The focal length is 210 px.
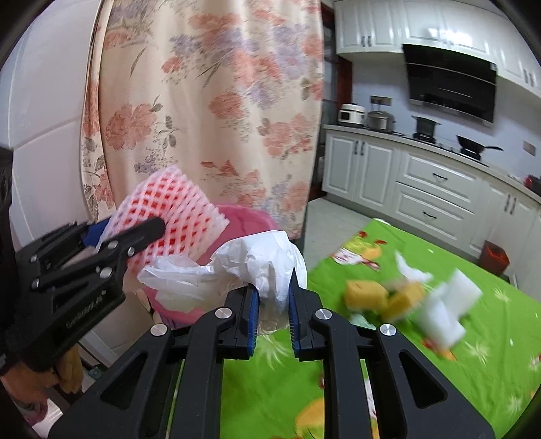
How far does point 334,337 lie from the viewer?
62mm

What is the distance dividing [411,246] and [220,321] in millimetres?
470

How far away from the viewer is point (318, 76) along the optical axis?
1.846 ft

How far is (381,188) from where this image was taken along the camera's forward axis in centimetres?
159.7

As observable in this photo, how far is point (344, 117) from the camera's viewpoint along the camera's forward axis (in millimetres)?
1756

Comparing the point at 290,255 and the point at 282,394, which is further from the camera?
the point at 282,394

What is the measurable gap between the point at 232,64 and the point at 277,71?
165 mm

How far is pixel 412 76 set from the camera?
47.07 inches

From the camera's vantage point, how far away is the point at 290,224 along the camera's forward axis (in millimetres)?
743

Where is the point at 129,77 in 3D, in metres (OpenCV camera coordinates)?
(-0.271, -0.278, 0.253)

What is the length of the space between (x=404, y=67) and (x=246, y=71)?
2.06m

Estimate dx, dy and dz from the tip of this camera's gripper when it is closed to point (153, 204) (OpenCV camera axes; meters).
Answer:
(-0.093, -0.051, 0.014)

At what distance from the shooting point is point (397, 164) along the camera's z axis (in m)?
1.41

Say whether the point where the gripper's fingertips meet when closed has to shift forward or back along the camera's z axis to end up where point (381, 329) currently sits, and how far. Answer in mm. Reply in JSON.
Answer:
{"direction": "back", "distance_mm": 66}

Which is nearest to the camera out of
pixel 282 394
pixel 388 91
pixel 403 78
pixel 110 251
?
pixel 110 251

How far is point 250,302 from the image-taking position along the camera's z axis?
3.38 inches

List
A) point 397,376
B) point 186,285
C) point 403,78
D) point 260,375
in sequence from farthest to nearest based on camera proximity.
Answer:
point 403,78
point 260,375
point 186,285
point 397,376

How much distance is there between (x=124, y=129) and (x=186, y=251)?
32.4 cm

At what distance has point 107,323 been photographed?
0.36 m

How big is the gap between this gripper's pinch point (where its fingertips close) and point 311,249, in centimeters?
134.4

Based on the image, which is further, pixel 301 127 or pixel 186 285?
pixel 301 127

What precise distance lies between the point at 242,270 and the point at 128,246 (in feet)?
0.24

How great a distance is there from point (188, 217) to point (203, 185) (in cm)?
37.3

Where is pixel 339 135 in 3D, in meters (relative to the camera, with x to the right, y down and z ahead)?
(0.627, -0.811, 1.745)

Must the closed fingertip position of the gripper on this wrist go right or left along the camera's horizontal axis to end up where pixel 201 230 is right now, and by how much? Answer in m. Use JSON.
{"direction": "left", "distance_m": 0.057}

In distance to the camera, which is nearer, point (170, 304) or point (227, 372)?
point (170, 304)

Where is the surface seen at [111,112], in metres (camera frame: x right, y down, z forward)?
(-0.305, -0.210, 0.266)
